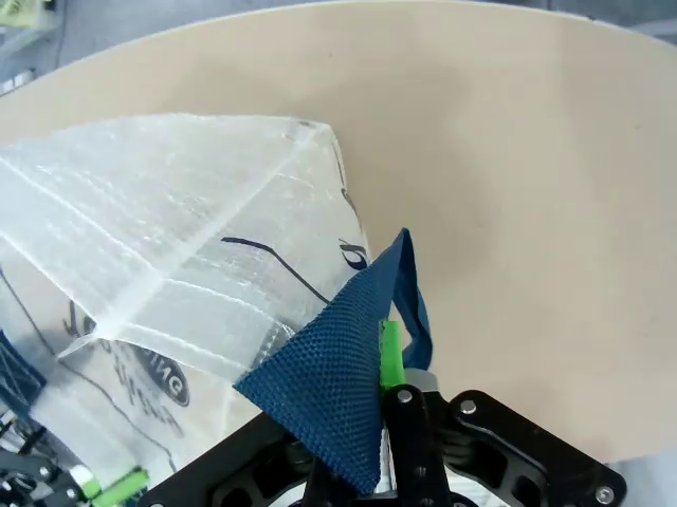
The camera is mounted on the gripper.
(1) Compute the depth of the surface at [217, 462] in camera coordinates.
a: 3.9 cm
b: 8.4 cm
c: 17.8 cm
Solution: b
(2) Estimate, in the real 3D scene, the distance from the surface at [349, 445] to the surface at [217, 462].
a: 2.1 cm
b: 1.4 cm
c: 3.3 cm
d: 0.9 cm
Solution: c
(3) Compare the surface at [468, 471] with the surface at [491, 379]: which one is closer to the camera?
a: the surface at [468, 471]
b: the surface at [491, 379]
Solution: a
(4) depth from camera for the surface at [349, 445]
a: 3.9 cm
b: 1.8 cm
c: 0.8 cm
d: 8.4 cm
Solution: d
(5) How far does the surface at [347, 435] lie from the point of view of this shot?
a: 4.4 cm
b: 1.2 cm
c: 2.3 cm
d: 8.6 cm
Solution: d
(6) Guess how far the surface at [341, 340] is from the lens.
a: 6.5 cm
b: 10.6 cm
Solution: b
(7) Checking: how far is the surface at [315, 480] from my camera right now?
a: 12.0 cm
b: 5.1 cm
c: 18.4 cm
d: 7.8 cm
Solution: d
